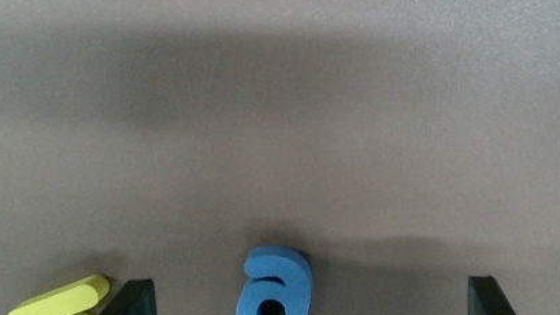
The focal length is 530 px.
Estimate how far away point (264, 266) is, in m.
0.17
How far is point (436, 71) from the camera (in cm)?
17.2
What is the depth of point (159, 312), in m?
0.18
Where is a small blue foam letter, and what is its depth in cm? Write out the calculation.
Position in the image: (273, 304)
Edges: (242, 291), (309, 304)
Size in pixels = √((309 − 242)² + (304 − 291)²) = 68 px
Physical size ≈ 2.3 cm
Distance from the camera = focal length × physical size ÷ size in pixels = 530 × 2.3 ÷ 68 = 17.9 cm
